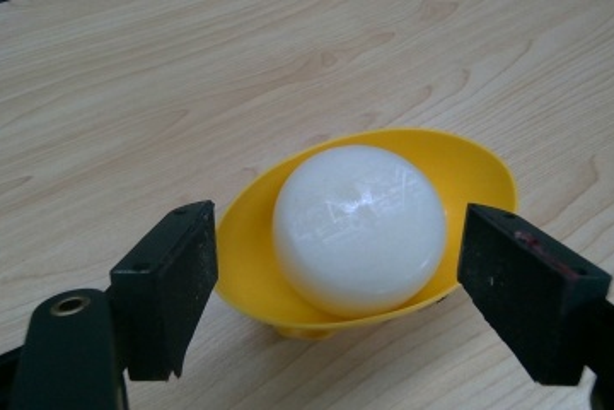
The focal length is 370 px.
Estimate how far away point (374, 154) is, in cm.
14.7
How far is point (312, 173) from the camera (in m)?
0.14
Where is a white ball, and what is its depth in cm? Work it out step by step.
Pixel: (359, 209)
Endpoints: (273, 231), (444, 231)
Span in the image = 444 − 273 = 171 px
Physical span ≈ 6.2 cm
Distance = focal length × physical span ÷ span in the image = 370 × 6.2 ÷ 171 = 13.4 cm
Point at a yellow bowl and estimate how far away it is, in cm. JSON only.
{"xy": [468, 175], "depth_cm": 16.3}
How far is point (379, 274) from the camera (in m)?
0.12
